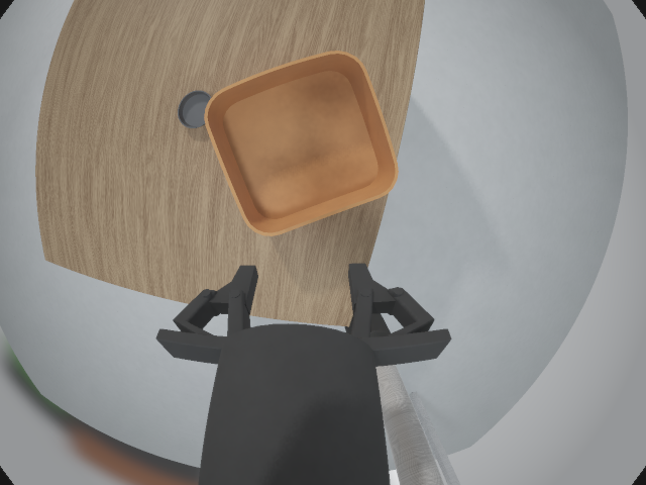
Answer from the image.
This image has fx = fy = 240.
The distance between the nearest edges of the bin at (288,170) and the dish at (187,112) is 12 mm.
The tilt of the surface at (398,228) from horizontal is 0°.
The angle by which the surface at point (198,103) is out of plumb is 90°.
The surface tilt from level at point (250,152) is 0°.
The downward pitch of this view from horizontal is 69°.
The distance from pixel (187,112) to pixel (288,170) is 185 mm.
